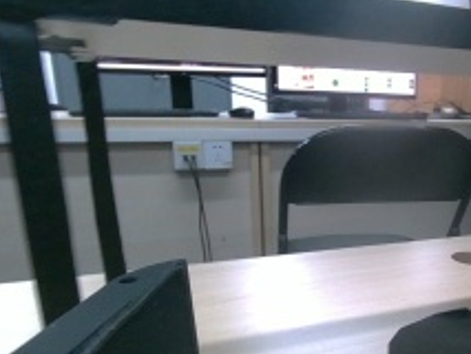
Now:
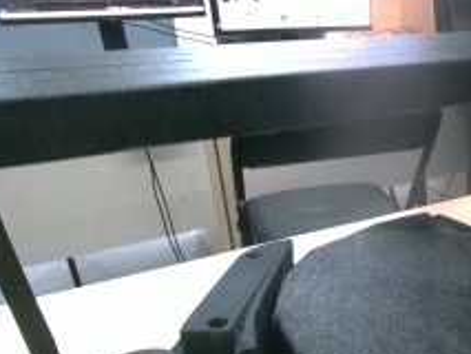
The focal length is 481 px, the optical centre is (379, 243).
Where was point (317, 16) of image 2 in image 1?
[366, 84]
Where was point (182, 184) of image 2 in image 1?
[225, 225]
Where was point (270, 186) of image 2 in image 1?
[310, 232]
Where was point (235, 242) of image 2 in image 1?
hidden
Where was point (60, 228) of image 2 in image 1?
hidden
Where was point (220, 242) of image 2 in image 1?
hidden
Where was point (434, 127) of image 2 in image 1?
out of view
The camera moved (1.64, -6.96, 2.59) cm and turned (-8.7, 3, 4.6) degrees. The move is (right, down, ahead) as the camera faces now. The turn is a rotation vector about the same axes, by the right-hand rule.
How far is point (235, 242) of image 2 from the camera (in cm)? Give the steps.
Same point in image 1: hidden, so can't triangulate
Depth: about 160.1 cm
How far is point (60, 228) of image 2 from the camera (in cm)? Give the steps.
Same point in image 1: hidden, so can't triangulate
Depth: about 133.9 cm
